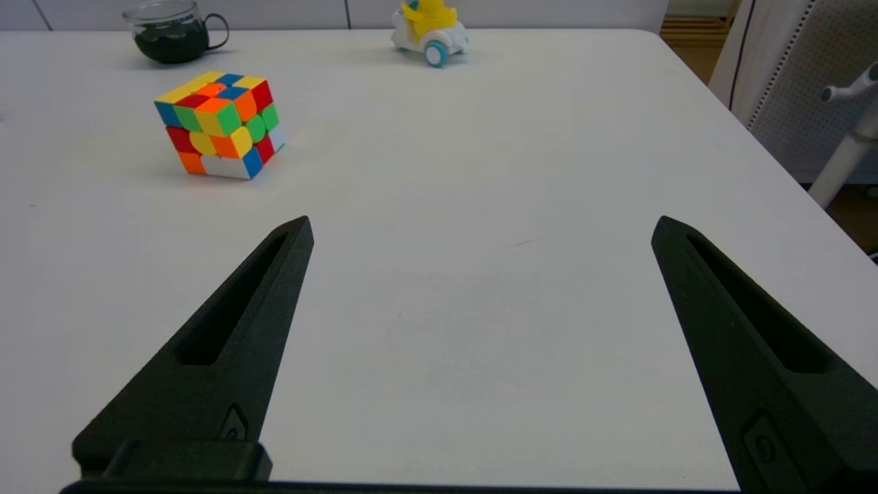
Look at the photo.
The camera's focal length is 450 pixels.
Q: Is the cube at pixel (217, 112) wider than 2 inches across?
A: yes
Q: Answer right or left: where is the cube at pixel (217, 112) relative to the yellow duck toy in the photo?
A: left
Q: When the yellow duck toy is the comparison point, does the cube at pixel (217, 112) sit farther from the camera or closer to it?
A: closer
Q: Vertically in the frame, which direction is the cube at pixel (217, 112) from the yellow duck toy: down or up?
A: down
